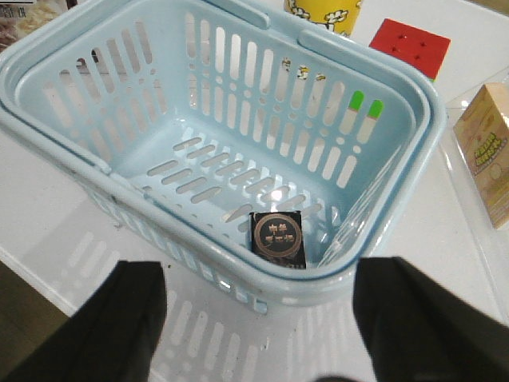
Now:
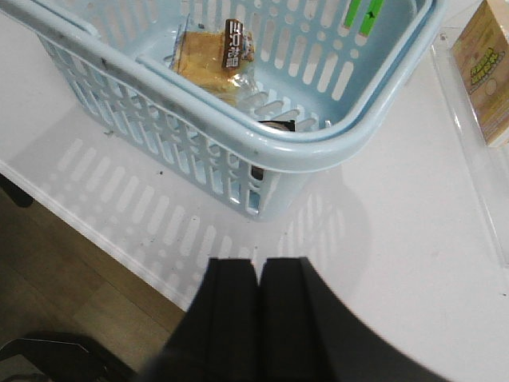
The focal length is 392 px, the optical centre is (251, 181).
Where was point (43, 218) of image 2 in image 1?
hidden
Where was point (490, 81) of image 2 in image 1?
[494, 166]
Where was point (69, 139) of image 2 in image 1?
[81, 233]
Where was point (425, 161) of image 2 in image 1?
[434, 246]
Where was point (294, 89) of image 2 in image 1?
[300, 174]
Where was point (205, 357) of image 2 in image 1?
on the gripper
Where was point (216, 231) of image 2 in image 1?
[224, 329]
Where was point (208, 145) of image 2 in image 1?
hidden
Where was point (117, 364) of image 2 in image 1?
out of view
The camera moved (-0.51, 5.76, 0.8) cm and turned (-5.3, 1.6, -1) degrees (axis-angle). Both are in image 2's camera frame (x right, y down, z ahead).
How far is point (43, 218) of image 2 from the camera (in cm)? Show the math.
In image 1: hidden, so can't triangulate
Depth: about 121.0 cm
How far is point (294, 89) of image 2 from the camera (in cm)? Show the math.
In image 1: (300, 174)
Lens distortion: small
With the camera's turn undone = (300, 174) rotated by (5.3, -1.6, 1) degrees = (290, 138)
Shift in y = 138 - 89 = 49 px
Pixels from centre = 138 - 181 = -43 px
Depth = (focal length * move down - pixels from centre * move ahead) / shift = (392 * 5.76 - (-43) * 0.8) / 49 = (2257.92 - (-34.4)) / 49 = 2292.32 / 49 = 46.8 cm
